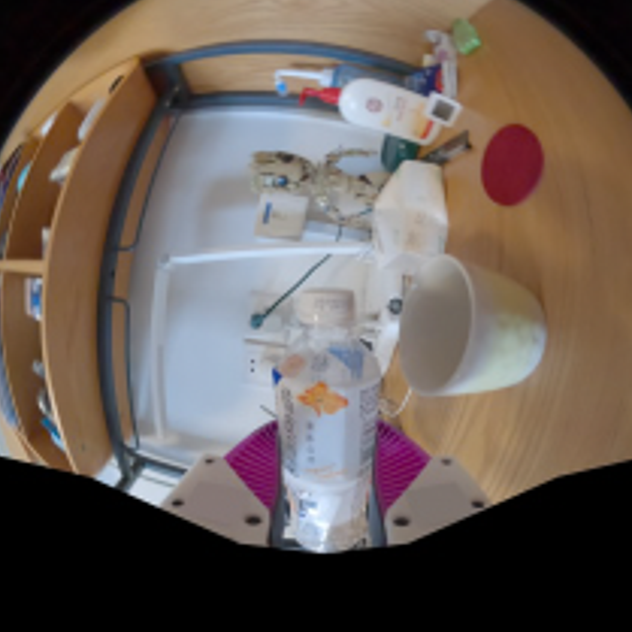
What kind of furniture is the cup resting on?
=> Desk
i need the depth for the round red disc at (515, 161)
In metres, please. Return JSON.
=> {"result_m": 0.145}
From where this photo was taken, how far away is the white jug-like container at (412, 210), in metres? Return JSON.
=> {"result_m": 0.269}
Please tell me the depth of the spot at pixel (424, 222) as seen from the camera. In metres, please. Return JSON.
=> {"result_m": 0.265}
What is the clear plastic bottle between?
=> the gripper's purple fingers
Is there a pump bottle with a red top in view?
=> Yes, there is a white pump bottle with a red top.
